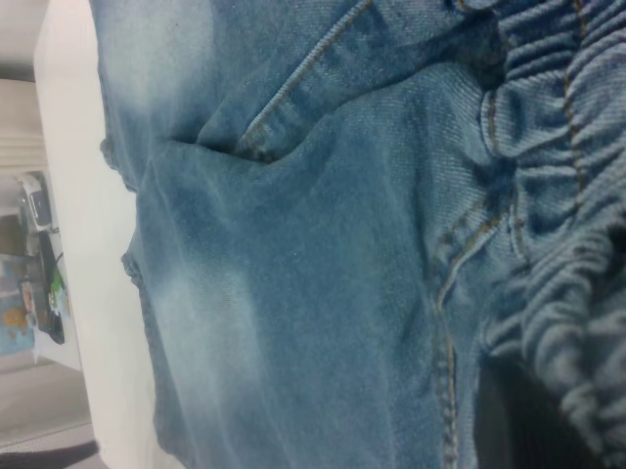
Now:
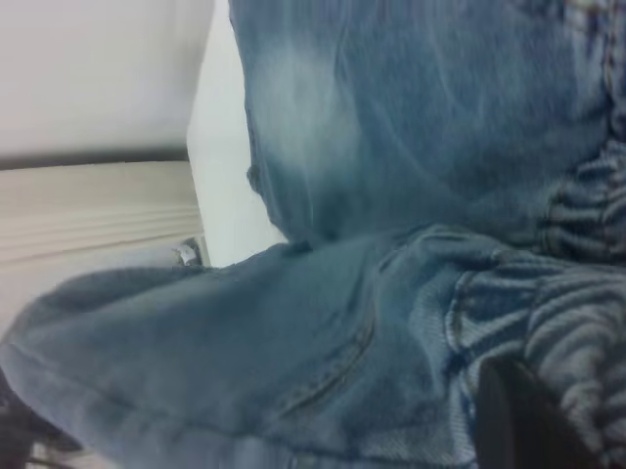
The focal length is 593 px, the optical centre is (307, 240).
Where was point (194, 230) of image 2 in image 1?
[38, 162]
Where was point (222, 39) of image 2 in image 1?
out of view
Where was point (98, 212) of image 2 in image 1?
out of view
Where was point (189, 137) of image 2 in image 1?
[36, 56]
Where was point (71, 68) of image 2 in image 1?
out of view
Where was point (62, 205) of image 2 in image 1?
out of view
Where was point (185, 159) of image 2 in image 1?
[30, 80]
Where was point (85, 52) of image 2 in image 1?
out of view
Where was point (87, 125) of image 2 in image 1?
out of view
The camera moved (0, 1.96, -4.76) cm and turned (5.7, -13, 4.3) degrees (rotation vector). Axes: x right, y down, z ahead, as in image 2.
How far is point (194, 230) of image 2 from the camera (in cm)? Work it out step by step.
Same point in image 1: (38, 162)
Lens distortion: small
Without the rotation = (38, 162) rotated by (-5.7, 13, -4.3) degrees = (186, 239)
Shift in y = 239 - 230 = 9 px, too small to triangulate
Estimated depth ≈ 106.2 cm
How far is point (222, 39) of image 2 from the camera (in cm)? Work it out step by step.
Same point in image 1: out of view, so can't triangulate
Estimated depth ≈ 63.9 cm
